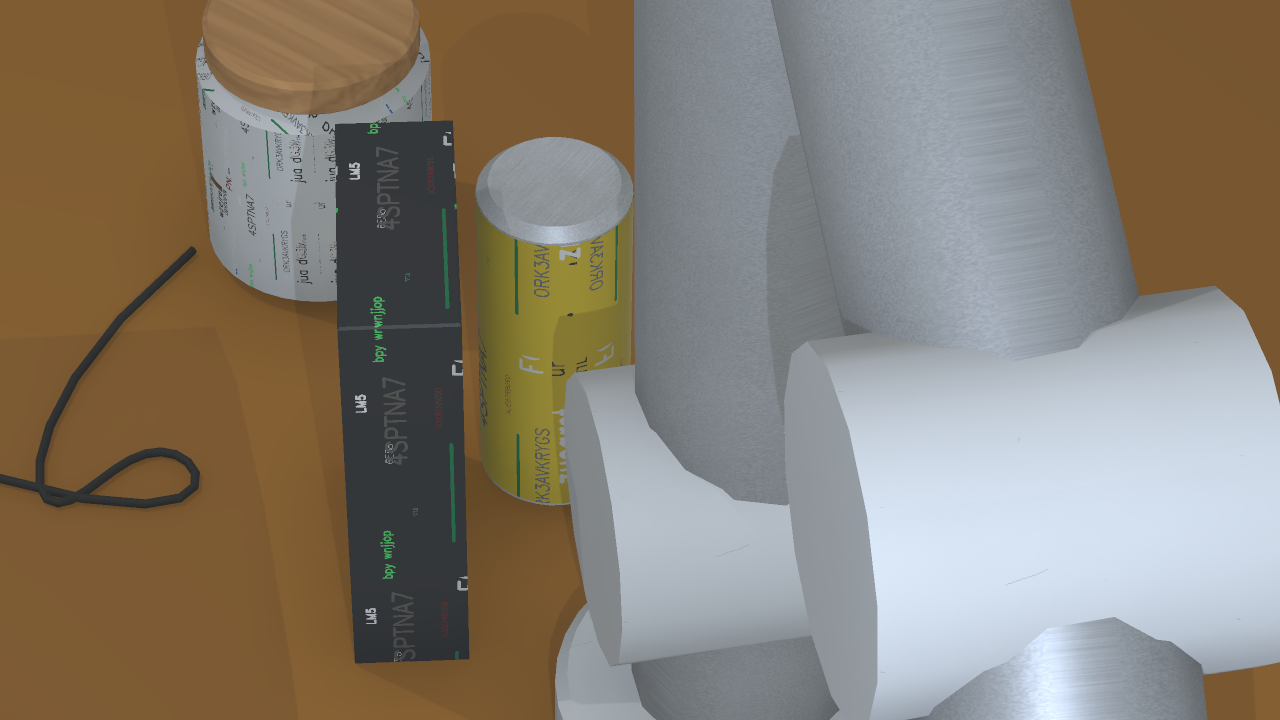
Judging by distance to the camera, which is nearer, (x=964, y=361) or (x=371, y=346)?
(x=964, y=361)

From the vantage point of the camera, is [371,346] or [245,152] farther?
[245,152]

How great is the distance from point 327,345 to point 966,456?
0.60 m

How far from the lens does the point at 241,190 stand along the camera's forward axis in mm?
1475

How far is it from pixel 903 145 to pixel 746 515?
11.63 inches

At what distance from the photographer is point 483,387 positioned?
1.42 m

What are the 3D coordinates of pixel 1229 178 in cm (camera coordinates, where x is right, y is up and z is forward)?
(22.8, 7.0, 156.7)

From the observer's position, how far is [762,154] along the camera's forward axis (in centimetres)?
114.7

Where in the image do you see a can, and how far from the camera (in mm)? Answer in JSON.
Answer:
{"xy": [547, 300], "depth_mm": 1363}

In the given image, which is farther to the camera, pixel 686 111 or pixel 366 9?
pixel 366 9

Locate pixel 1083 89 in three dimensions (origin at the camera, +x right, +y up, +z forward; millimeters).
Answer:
(107, 65, 977)

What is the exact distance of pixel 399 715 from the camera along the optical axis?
1.37m

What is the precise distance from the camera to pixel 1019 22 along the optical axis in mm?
964

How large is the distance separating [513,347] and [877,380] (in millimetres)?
457

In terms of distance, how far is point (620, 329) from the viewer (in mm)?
1390

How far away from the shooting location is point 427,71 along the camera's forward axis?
1.47 m

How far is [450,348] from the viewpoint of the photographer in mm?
1281

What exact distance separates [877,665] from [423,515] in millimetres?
424
